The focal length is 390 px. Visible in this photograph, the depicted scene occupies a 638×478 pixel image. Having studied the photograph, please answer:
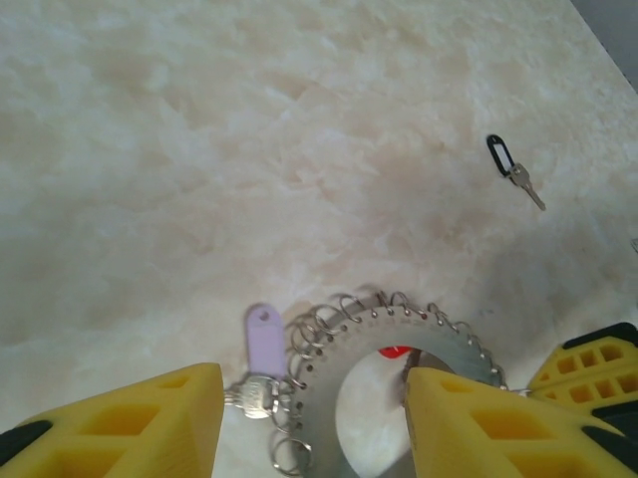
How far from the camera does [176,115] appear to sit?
11.03 inches

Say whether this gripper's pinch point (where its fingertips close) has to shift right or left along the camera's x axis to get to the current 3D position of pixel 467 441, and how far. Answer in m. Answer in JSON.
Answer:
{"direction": "right", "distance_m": 0.023}

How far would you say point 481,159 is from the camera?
37.5cm

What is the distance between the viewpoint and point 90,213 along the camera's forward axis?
23.8 cm

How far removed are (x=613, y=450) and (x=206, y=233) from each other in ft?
0.767

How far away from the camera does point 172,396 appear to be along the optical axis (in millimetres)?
74

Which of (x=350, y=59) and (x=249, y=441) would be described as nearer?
(x=249, y=441)

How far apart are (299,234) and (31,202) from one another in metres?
0.166

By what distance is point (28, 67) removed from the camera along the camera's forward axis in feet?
0.835

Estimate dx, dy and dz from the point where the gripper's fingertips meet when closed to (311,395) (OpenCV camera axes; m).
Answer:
(-0.001, 0.062, 0.152)

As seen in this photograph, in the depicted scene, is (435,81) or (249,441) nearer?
(249,441)

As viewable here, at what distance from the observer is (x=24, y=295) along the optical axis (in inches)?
8.34

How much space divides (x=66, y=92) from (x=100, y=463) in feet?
0.894

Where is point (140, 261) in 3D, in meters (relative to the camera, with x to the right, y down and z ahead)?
(-0.105, 0.012, 0.238)

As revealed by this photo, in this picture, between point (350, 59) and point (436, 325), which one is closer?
point (436, 325)

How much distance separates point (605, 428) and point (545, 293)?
32.2 centimetres

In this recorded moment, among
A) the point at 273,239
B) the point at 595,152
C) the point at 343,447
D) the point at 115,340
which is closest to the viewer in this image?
the point at 115,340

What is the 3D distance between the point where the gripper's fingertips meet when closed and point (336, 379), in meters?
0.170

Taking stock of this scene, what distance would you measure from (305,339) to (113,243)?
0.134m

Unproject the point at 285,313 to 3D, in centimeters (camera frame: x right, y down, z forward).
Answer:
(-1.8, 4.7, 25.9)

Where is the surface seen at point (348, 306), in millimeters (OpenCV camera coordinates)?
(25, 45, 275)

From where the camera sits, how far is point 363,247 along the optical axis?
29.6cm

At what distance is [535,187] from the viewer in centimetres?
38.8

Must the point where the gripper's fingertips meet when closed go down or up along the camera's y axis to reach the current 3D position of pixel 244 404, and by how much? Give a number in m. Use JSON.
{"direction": "down", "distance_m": 0.062}

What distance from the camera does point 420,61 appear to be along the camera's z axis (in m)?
0.393

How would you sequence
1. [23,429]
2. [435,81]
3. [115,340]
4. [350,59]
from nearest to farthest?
[23,429] → [115,340] → [350,59] → [435,81]

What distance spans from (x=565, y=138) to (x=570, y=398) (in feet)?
1.088
